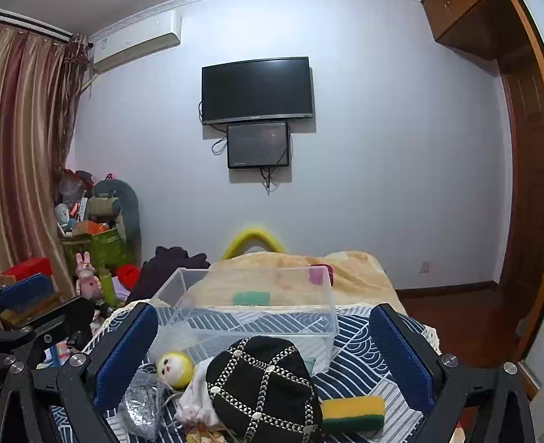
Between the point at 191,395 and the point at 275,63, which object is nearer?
the point at 191,395

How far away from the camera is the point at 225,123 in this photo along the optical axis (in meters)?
1.58

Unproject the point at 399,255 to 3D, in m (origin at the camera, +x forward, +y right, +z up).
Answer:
(1.653, 0.921, -0.232)

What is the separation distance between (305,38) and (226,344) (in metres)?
1.86

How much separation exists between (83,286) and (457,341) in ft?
6.93

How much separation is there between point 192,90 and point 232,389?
182.3 centimetres

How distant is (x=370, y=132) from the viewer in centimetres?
151.6

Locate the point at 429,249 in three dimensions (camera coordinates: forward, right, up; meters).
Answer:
(1.620, 1.180, -0.192)

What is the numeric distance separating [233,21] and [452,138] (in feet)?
5.94

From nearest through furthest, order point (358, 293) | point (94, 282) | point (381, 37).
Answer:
point (358, 293)
point (94, 282)
point (381, 37)

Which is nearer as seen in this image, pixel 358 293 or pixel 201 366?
pixel 201 366

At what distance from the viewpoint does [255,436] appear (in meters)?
0.16

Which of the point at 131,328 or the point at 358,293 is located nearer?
the point at 131,328

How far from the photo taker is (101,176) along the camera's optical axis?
1.74 meters

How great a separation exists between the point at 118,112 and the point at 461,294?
3.17 m

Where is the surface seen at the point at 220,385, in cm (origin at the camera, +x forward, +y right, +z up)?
(19.9, -4.8, -15.3)

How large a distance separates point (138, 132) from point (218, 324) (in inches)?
70.52

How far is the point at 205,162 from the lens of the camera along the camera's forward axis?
1.66 m

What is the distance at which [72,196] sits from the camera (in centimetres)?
154.6

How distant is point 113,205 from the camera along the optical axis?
1566mm

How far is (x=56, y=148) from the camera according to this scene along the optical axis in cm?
145.2

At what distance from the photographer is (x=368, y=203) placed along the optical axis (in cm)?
160.7

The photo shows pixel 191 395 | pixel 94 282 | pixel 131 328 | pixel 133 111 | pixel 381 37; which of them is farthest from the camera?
pixel 133 111
